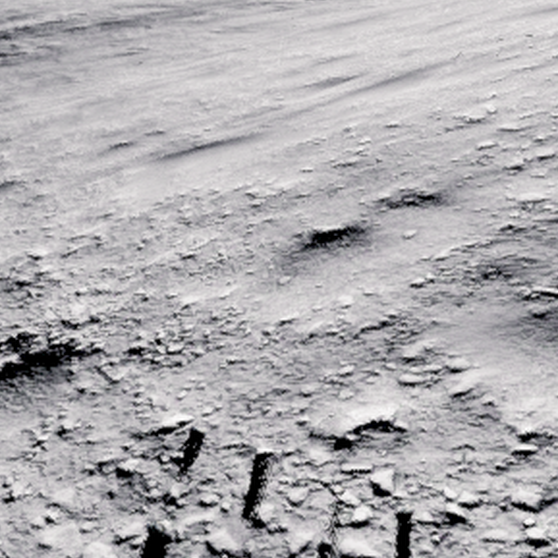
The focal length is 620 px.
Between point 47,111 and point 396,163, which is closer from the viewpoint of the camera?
point 396,163

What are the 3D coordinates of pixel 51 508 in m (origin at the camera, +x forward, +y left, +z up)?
(1.67, 0.64, -0.64)

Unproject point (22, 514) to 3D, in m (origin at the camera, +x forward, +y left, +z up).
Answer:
(1.68, 0.73, -0.66)

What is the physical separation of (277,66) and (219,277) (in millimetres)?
5782

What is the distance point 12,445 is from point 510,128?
8.37 ft

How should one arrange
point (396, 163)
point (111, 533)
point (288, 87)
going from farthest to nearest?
point (288, 87) > point (396, 163) > point (111, 533)

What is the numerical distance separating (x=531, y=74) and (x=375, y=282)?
216 centimetres

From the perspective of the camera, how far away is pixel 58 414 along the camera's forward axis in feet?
6.77

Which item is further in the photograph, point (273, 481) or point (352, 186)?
point (352, 186)

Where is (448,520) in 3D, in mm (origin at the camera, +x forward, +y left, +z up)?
(1339, -333, -485)

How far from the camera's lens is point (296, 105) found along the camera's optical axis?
5738mm

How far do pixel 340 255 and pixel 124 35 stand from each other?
50.4 feet

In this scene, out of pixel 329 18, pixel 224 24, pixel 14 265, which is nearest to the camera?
pixel 14 265

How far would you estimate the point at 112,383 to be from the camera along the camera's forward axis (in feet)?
7.00

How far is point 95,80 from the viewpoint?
11211 mm

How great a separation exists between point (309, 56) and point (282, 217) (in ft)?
18.1

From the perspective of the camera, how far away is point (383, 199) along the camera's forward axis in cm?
278

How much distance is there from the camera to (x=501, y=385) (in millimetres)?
1627

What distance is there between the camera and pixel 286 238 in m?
2.74

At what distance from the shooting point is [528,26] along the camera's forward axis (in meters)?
5.66

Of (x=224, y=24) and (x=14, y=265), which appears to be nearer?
(x=14, y=265)

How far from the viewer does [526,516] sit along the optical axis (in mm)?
1306
